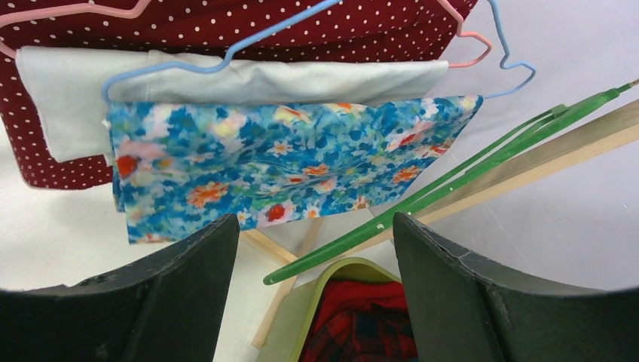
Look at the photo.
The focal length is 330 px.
> Please report the distance between the lens and the surface at (380, 148). Give it in inches.
Around 13.2 inches.
> is there a blue floral garment here
Yes.
> Camera distance of the white garment at (226, 83), in inches?
Around 9.7 inches.
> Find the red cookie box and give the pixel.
Can't see any red cookie box.
